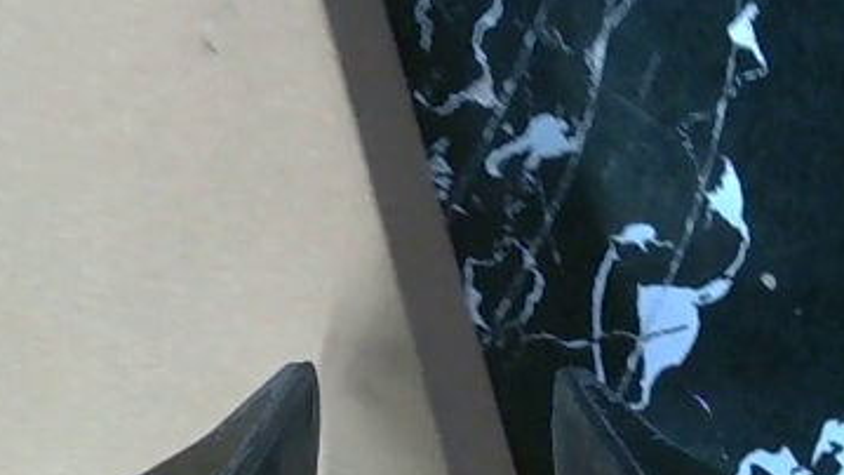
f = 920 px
Input: How far forward must the end effector still travel before its fingertips come level with the cardboard near (50, 142) (centimetres)?
Output: 5.2 centimeters
Input: The cardboard near (50, 142) right of the gripper? Answer yes or no.
Output: No
